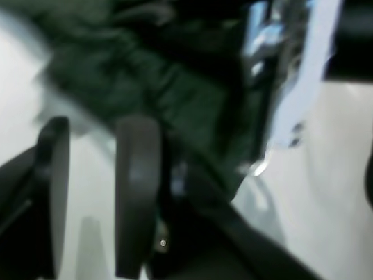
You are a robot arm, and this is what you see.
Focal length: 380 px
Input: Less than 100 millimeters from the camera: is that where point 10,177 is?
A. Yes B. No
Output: A. Yes
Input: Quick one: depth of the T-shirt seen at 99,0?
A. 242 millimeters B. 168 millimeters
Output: A. 242 millimeters
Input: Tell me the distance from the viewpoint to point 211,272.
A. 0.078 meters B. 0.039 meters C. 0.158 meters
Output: A. 0.078 meters
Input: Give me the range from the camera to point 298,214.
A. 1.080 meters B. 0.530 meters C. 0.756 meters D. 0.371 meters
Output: D. 0.371 meters
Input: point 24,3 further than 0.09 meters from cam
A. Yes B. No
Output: A. Yes
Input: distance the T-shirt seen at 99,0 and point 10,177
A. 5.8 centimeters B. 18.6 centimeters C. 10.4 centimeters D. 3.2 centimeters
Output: B. 18.6 centimeters
